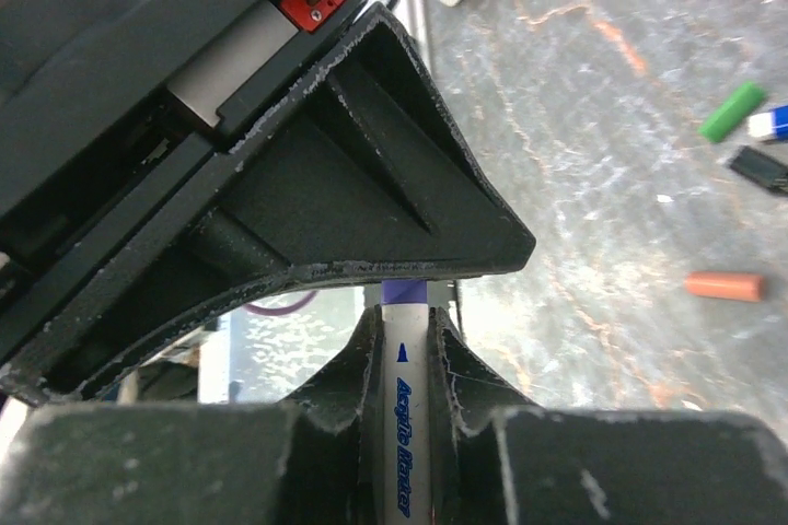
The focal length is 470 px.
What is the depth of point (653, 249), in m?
0.26
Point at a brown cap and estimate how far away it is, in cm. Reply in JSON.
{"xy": [719, 284], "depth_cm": 22.7}
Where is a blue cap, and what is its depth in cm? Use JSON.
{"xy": [403, 292], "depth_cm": 11.9}
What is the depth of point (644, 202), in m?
0.27
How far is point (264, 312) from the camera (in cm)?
62.5
